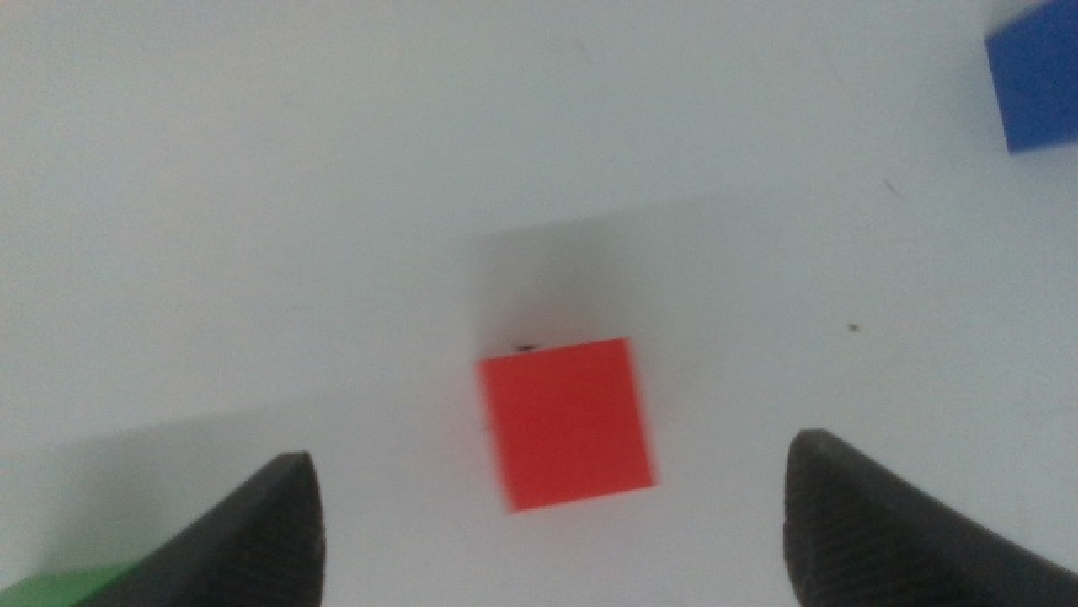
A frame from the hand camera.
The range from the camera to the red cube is 24.6 cm.
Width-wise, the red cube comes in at 4.8 cm.
